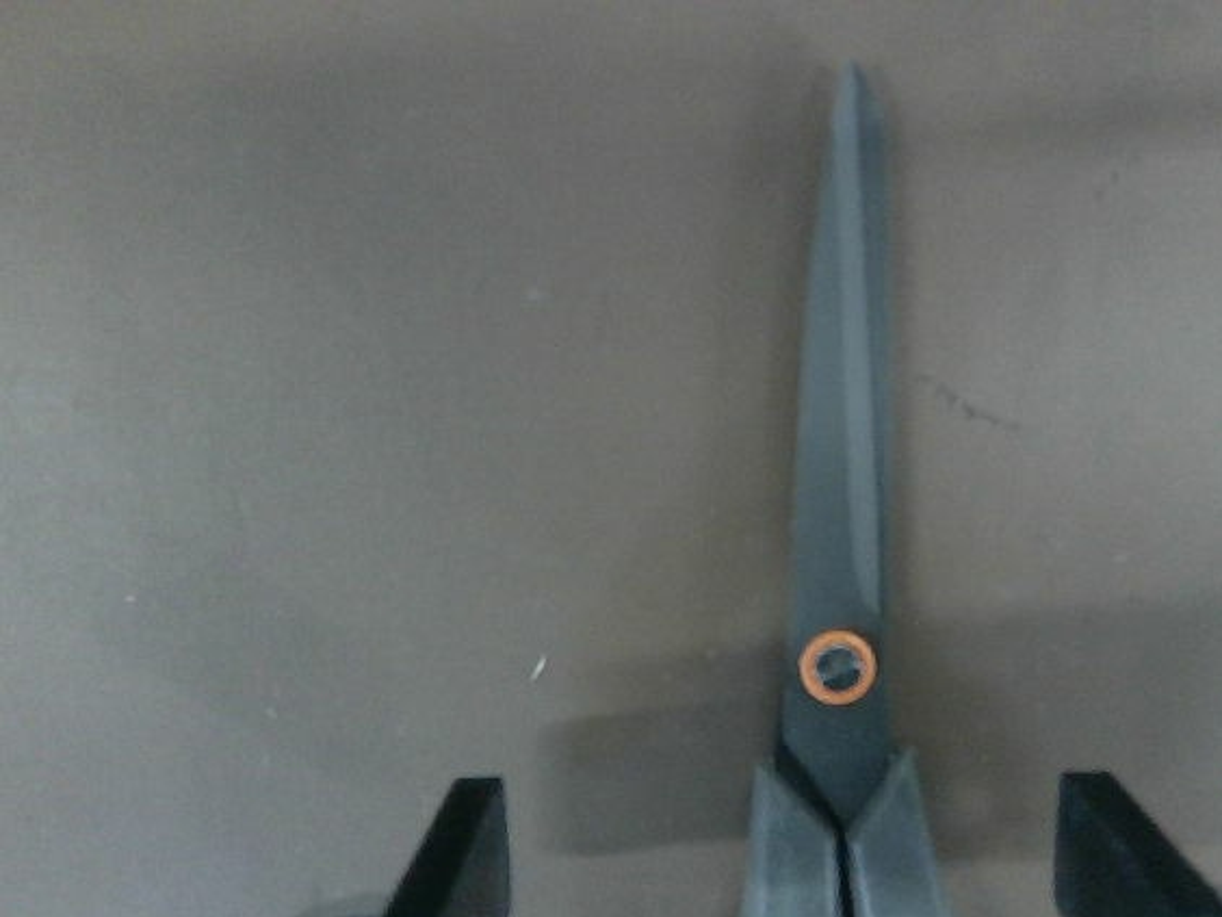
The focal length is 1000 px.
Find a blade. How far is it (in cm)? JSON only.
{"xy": [835, 742], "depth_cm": 14.6}
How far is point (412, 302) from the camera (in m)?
0.139
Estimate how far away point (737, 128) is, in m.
0.136
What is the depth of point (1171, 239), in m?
0.138
